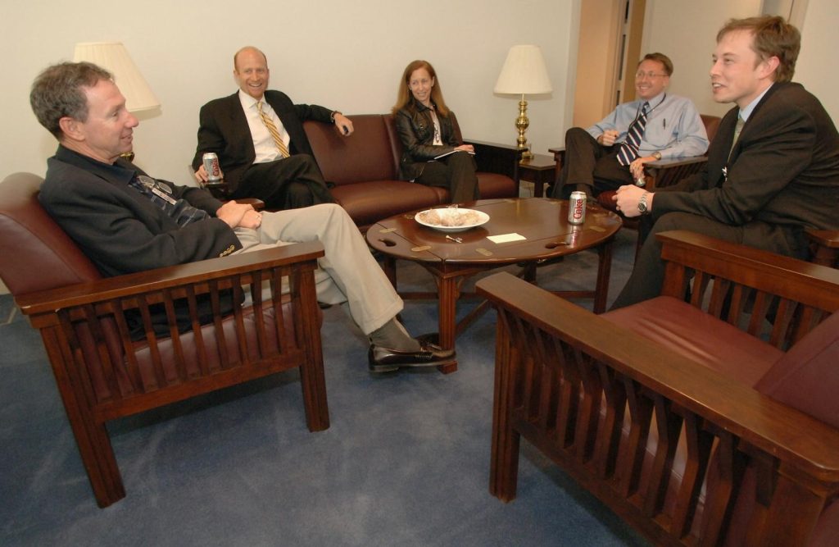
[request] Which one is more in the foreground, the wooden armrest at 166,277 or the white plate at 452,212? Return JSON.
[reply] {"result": "wooden armrest"}
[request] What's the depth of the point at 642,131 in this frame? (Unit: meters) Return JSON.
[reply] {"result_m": 3.179}
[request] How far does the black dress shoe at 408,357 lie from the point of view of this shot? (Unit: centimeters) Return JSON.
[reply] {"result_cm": 198.2}
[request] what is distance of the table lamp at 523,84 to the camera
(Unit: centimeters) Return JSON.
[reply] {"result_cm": 356.2}
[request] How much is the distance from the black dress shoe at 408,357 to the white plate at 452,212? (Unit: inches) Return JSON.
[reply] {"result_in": 25.2}
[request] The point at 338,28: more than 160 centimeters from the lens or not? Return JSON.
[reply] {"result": true}
